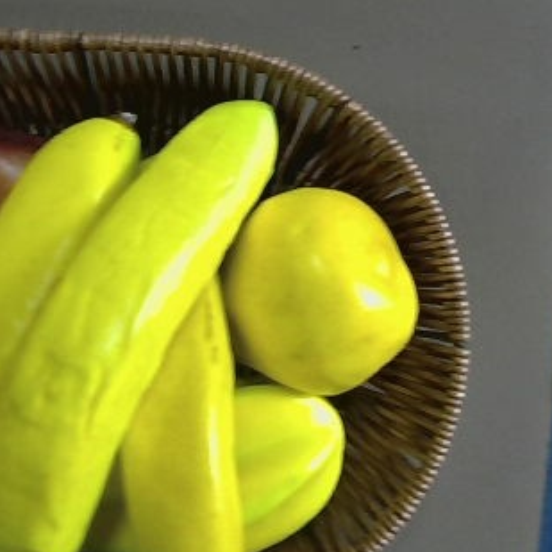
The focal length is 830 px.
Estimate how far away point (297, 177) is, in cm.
35.8
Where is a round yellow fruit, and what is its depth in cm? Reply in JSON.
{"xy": [322, 299], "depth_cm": 28.8}
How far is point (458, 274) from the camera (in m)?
0.322
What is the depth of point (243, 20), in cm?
36.6
